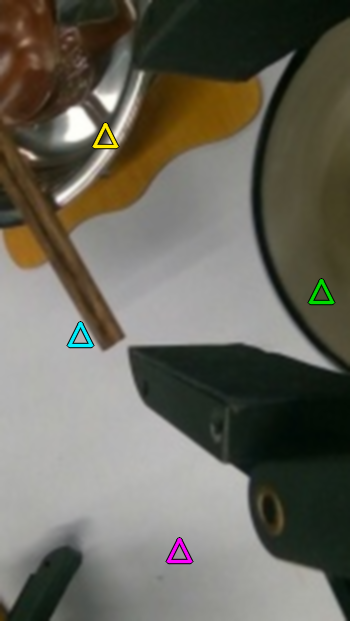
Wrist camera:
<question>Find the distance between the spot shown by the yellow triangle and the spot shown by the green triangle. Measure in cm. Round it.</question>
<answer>10</answer>
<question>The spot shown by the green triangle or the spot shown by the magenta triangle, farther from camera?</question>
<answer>spot shown by the magenta triangle</answer>
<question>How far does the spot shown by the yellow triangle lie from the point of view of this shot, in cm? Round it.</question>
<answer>17</answer>
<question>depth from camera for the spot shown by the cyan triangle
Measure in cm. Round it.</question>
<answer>25</answer>
